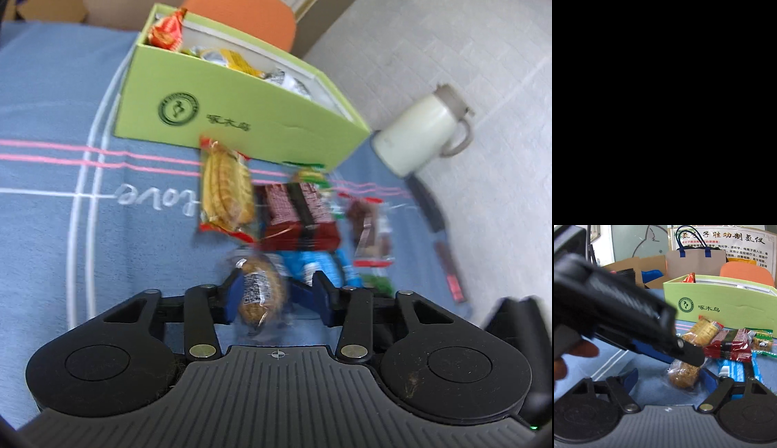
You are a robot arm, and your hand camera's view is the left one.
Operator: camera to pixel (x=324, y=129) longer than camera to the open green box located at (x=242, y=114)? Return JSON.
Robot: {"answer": true}
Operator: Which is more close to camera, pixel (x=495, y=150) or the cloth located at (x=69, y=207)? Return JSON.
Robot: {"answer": "cloth located at (x=69, y=207)"}
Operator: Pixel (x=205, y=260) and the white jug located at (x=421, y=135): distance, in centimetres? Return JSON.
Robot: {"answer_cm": 55.3}
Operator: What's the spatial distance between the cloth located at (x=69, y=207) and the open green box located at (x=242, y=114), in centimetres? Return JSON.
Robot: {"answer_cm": 16.7}
